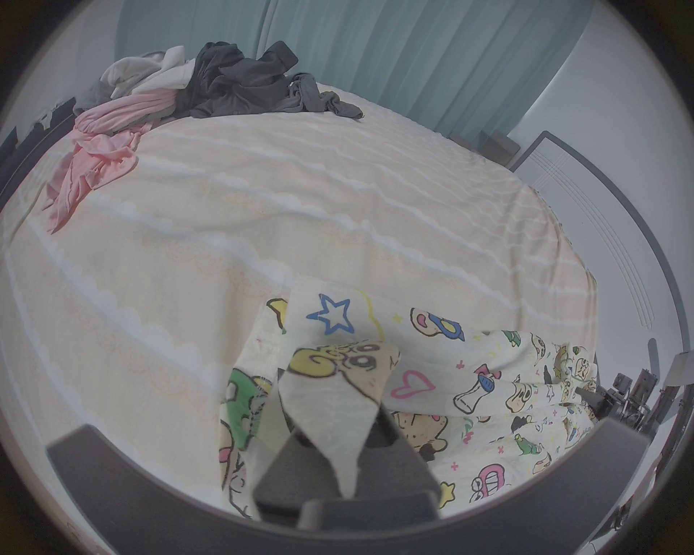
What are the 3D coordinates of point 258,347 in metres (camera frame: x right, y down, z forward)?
(-0.051, 0.041, 0.099)

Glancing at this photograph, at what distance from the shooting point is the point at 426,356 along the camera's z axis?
117mm

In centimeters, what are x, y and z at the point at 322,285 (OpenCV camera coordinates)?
(-1.4, 0.5, 11.7)

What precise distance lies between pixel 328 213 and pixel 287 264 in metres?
0.07

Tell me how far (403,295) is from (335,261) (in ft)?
0.21

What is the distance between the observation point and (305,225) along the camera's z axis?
15.7 cm

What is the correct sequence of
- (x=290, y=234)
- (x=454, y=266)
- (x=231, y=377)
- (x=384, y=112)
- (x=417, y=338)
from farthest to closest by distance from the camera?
1. (x=384, y=112)
2. (x=454, y=266)
3. (x=290, y=234)
4. (x=417, y=338)
5. (x=231, y=377)

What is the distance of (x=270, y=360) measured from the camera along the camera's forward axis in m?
0.10

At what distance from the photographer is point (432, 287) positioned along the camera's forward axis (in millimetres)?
170

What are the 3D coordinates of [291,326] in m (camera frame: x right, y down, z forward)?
(-0.032, 0.028, 0.104)

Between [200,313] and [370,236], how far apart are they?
152 millimetres

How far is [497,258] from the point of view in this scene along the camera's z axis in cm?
25.5

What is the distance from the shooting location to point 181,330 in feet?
0.29

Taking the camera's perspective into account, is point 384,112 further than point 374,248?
Yes

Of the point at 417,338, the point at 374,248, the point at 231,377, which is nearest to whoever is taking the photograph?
the point at 231,377

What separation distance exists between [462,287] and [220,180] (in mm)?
279

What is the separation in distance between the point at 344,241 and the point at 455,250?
15.1 centimetres

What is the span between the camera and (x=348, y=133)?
31.8 centimetres

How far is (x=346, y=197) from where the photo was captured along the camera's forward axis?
196 mm

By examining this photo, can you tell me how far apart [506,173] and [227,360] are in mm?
923

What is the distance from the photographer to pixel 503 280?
232 mm

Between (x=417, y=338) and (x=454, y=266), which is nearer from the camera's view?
(x=417, y=338)

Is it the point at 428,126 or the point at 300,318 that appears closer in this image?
the point at 300,318
